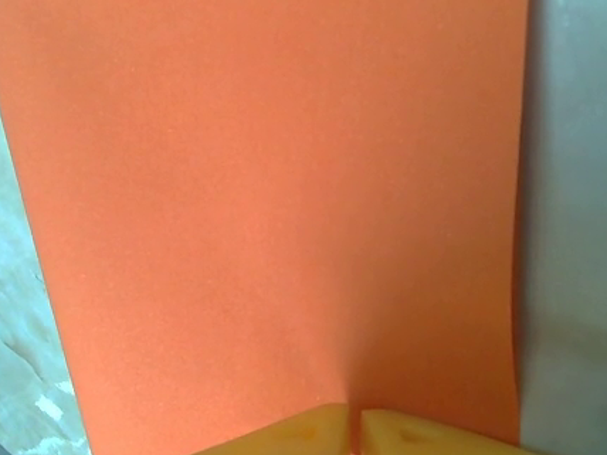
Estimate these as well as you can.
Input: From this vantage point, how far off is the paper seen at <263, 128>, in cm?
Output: around 7.7 cm
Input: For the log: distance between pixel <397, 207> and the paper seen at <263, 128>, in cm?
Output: around 2.2 cm
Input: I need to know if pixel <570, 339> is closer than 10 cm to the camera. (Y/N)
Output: Y
